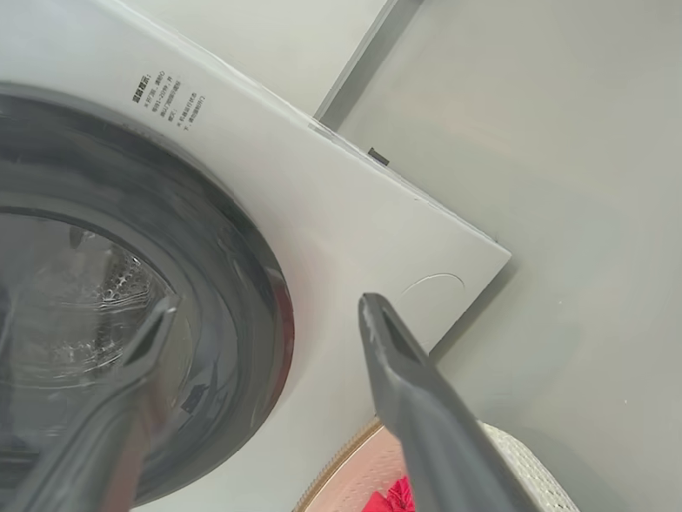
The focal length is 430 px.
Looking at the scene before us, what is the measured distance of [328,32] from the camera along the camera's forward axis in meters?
0.977

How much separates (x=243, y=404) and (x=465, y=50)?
2.530 ft

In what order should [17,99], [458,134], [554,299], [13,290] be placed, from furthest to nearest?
[458,134] > [554,299] > [13,290] > [17,99]

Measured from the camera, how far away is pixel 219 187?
34.6 centimetres

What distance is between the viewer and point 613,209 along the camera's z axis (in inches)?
20.77

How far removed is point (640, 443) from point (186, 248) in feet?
1.472

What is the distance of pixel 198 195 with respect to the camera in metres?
0.342

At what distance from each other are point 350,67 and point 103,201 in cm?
86.4

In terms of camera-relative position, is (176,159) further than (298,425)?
No

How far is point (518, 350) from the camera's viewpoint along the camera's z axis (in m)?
0.537

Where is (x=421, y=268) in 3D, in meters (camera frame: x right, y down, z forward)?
(0.091, 0.015, 0.508)

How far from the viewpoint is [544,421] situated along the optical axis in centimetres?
47.8

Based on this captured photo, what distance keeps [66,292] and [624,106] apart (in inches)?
26.43

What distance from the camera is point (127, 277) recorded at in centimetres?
40.0

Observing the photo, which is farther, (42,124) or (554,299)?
(554,299)

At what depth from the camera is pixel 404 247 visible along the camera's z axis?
483 millimetres

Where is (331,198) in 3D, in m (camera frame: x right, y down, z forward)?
(-0.010, -0.055, 0.420)

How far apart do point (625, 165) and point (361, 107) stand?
0.709 metres

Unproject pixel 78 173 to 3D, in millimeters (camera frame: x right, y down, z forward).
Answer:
(-198, -63, 310)

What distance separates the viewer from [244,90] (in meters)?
0.348

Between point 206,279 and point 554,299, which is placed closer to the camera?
point 206,279

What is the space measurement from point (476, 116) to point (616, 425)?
53.3 cm

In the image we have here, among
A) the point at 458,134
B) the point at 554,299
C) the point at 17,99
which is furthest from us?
the point at 458,134
